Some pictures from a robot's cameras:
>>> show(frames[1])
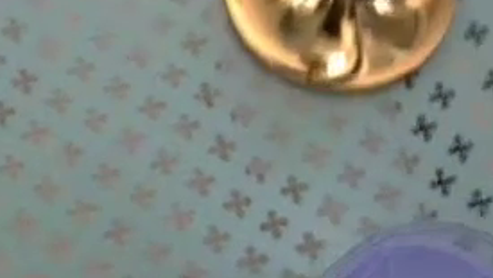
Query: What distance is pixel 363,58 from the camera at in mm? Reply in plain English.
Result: The range from the camera to pixel 363,58 is 160 mm.
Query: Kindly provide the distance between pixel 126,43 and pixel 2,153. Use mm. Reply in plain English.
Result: The segment joining pixel 126,43 and pixel 2,153 has a length of 44 mm.
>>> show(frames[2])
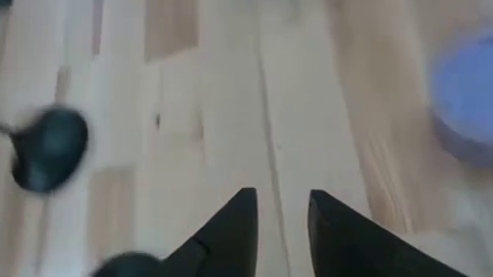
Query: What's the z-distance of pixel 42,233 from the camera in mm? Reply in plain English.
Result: The depth of pixel 42,233 is 262 mm.
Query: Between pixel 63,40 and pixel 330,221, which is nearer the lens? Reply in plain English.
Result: Of the two, pixel 330,221 and pixel 63,40, the one nearest the camera is pixel 330,221.
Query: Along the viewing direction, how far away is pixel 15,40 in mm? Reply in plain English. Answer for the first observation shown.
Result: The camera is separated from pixel 15,40 by 162 mm.
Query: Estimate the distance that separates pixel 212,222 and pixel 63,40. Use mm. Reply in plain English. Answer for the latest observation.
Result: Measured in 3D, the distance from pixel 212,222 to pixel 63,40 is 309 mm.
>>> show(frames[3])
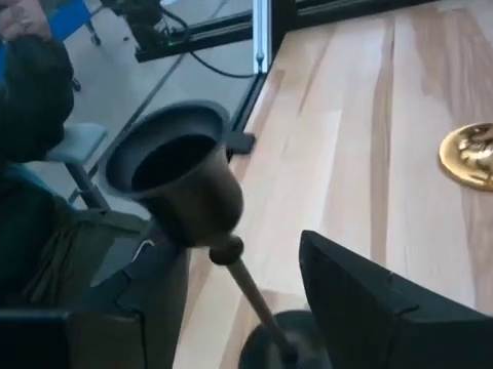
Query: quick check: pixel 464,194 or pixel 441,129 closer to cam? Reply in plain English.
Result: When pixel 464,194 and pixel 441,129 are compared by distance to the camera, the closer is pixel 464,194.
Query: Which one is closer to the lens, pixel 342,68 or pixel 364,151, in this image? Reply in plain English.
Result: From the camera's viewpoint, the closer of pixel 342,68 and pixel 364,151 is pixel 364,151.
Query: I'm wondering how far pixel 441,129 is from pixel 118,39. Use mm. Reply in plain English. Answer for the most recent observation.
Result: The estimated distance from pixel 441,129 to pixel 118,39 is 4043 mm.
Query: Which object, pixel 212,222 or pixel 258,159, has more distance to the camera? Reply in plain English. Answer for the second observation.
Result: Comparing how far pixel 212,222 and pixel 258,159 are from the camera, the farther is pixel 258,159.
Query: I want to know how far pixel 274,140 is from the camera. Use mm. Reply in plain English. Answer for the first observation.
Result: The distance between the camera and pixel 274,140 comes out to 153 mm.
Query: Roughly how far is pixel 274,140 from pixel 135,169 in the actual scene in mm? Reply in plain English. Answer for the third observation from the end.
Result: A straight line from pixel 274,140 to pixel 135,169 would be 36 mm long.
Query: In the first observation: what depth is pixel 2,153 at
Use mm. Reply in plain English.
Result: Relative to the camera, pixel 2,153 sits at a depth of 148 mm.
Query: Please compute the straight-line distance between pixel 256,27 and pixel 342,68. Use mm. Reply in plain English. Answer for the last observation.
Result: Pixel 342,68 lies at a distance from pixel 256,27 of about 130 mm.
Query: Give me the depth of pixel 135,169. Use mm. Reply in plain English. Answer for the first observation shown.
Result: Seen from the camera, pixel 135,169 lies at a depth of 148 mm.
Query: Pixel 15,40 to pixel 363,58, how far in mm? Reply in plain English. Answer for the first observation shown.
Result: A string stretched from pixel 15,40 to pixel 363,58 would measure 93 mm.
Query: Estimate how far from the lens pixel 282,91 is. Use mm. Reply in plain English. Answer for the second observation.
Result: Pixel 282,91 sits 226 mm from the camera.
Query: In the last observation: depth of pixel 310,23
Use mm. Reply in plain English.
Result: By my estimate, pixel 310,23 is 480 mm from the camera.
